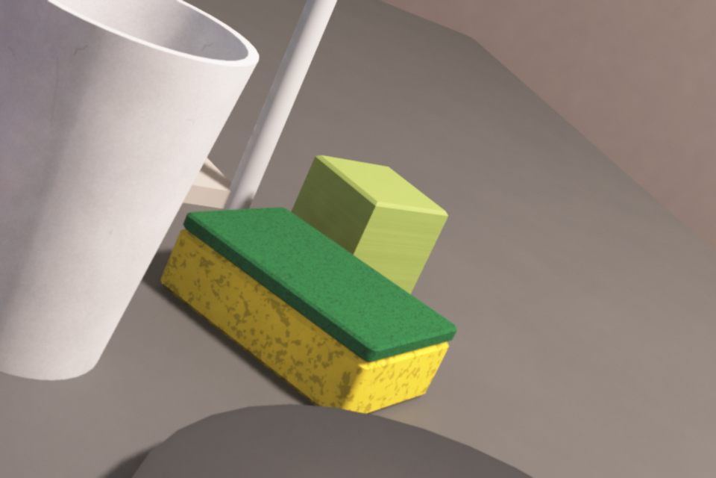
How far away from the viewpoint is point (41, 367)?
1.085ft

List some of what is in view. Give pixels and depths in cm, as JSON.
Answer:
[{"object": "sponge", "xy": [306, 308], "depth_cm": 38.6}]

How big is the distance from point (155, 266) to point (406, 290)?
0.399 feet

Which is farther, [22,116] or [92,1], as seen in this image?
[92,1]

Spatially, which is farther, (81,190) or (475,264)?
(475,264)

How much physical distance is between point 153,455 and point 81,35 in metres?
0.106

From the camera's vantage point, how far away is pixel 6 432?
0.304 m

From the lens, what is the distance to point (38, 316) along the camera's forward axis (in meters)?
0.321

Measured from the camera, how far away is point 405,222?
484 mm

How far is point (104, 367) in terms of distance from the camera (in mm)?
354

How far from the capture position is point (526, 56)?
352.5 centimetres

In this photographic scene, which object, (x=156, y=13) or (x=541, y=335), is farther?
(x=541, y=335)

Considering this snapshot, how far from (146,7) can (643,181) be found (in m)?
2.925

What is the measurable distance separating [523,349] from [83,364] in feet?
0.769

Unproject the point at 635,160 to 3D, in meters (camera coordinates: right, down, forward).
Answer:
(0.754, -0.214, 3.182)

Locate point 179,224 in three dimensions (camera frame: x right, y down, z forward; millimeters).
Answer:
(-74, -6, 482)

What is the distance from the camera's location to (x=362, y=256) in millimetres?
479

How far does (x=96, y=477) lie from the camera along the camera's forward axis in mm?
303
